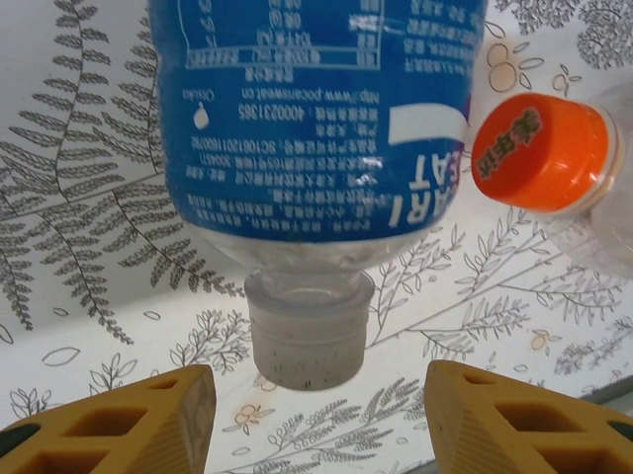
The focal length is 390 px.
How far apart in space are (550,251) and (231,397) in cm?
14.1

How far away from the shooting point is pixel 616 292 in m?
0.181

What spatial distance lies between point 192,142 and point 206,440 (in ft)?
0.219

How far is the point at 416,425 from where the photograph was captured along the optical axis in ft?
0.562

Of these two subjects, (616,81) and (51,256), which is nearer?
(51,256)

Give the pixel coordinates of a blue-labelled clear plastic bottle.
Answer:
(316,118)

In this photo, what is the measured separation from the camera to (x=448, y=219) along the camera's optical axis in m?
0.143

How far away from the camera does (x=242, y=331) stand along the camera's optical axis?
0.440 feet

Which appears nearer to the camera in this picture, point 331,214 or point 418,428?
point 331,214

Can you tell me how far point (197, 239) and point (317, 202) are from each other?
0.070m

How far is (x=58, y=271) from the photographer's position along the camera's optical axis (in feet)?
0.368

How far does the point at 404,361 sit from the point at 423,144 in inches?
4.63

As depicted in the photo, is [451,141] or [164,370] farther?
[164,370]

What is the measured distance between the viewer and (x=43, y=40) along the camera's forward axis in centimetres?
9.5

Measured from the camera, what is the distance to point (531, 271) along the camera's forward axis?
16.3 cm

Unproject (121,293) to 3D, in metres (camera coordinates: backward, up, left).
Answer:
(-0.119, -0.017, 0.059)

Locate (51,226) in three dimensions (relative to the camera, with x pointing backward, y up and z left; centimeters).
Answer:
(-10.8, 0.3, 7.3)

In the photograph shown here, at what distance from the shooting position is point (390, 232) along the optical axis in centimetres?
6.6
